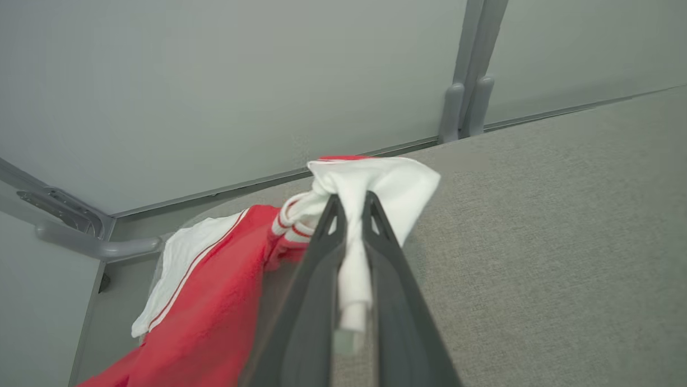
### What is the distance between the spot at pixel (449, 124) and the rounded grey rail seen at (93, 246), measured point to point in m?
About 0.923 meters apart.

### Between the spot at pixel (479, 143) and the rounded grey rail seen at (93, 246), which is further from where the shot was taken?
I think the rounded grey rail seen at (93, 246).

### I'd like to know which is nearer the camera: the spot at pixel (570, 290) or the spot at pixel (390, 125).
I'd say the spot at pixel (570, 290).

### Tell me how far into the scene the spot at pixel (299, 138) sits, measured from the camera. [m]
About 0.646 meters from the camera.

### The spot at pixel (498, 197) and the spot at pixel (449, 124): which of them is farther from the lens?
The spot at pixel (449, 124) is further.

